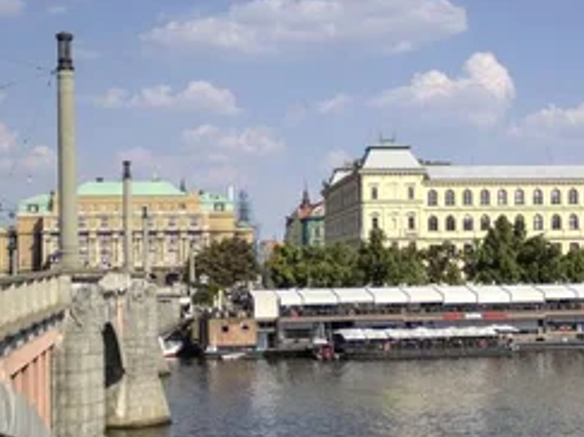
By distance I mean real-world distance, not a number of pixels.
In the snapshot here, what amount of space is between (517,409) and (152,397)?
2298cm

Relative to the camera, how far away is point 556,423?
6958 centimetres

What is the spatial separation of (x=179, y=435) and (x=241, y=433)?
11.7 feet

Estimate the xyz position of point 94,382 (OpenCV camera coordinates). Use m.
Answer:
(-5.80, 4.85, 35.84)

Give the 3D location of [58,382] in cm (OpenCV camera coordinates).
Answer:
(-667, 472, 3489)

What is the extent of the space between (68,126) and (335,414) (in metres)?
44.8

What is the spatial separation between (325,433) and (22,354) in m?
41.2

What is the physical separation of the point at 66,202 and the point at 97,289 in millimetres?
2999

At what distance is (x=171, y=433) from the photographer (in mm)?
70107

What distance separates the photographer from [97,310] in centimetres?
3645

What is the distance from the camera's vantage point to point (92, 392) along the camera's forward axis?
3565 cm

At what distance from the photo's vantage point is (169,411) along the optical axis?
7769 cm

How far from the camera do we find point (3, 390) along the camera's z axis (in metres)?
24.9

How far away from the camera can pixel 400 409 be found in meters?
78.2

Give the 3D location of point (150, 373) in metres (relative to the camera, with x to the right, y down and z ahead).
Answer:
(-8.69, 9.53, 74.70)

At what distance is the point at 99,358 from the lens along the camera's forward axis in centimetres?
3645

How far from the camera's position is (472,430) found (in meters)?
67.3

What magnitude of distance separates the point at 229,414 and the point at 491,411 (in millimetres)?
16638
